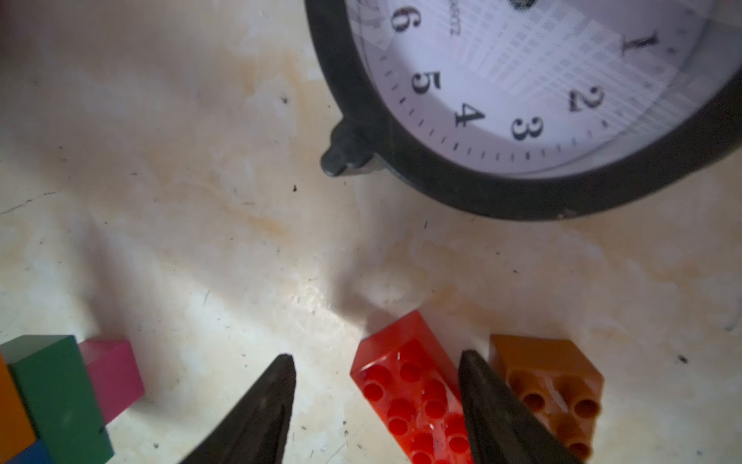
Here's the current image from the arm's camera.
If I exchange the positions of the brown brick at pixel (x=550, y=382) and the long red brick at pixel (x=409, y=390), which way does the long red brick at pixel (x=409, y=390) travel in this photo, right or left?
Right
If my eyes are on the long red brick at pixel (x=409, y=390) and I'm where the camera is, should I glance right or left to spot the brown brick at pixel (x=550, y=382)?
Right
